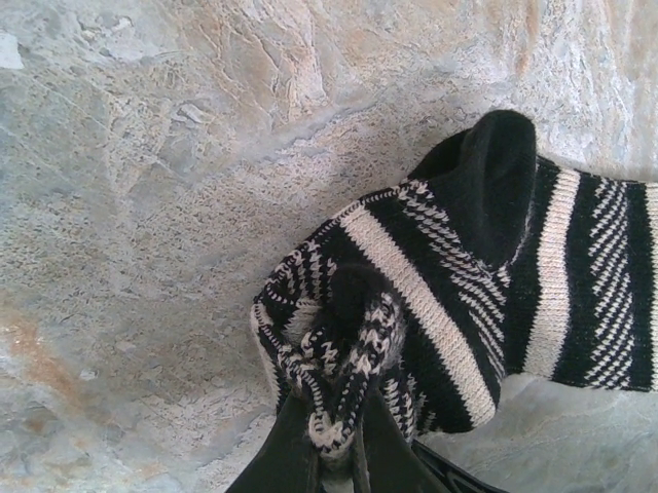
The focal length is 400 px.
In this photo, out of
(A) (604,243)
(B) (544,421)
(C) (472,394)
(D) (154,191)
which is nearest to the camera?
(D) (154,191)

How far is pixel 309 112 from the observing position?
10.6 cm

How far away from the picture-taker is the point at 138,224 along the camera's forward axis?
96mm

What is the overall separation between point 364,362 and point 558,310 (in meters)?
0.09

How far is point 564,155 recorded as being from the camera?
144mm

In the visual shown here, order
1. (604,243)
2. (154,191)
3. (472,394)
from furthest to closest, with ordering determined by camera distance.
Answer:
(604,243), (472,394), (154,191)

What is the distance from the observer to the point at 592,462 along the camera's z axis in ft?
0.64

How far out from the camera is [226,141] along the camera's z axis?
0.10 meters

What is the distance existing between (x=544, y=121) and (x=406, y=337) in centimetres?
9.0

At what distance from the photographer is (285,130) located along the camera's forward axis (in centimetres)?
10.4

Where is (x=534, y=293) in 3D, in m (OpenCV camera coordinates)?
(0.069, 0.015, 0.134)

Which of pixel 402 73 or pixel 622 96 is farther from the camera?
pixel 622 96

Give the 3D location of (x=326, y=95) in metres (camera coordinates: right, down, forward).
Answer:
(0.000, -0.041, 0.106)

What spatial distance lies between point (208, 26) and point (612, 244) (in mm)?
148

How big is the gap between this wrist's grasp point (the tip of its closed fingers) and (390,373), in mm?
14

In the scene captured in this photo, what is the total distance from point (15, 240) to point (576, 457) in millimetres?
234

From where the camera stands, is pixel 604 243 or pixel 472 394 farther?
pixel 604 243

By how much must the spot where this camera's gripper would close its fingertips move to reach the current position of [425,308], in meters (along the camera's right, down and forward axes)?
(0.026, -0.016, 0.018)

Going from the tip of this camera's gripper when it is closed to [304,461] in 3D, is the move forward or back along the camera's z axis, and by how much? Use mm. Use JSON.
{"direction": "back", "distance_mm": 36}

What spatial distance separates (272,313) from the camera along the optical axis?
103 millimetres

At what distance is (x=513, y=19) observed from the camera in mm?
123

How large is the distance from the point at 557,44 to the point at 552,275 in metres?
0.08

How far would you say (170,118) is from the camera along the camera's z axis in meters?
0.09

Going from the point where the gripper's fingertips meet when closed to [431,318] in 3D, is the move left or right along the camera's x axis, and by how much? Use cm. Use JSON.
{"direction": "right", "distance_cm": 2.8}

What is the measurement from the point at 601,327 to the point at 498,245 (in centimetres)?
6.2

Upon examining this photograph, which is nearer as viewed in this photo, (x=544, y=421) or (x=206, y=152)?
(x=206, y=152)

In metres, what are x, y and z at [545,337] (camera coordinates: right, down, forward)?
(0.076, 0.031, 0.140)
